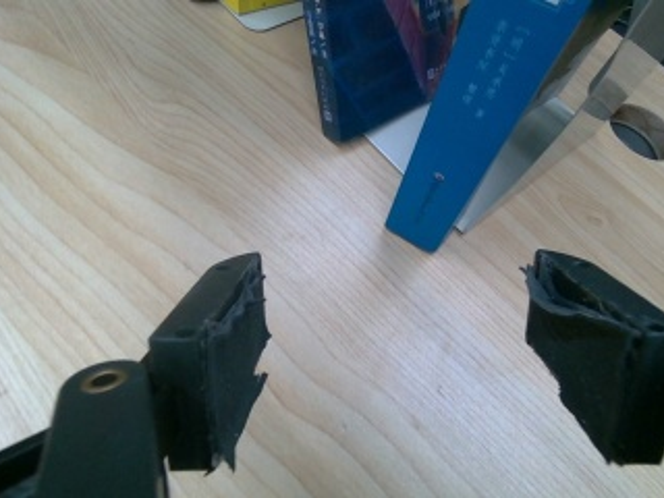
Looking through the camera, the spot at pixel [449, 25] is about 24.2 cm away.
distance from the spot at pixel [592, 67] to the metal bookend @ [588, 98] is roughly 17.5 cm
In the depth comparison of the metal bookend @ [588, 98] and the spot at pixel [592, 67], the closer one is the metal bookend @ [588, 98].
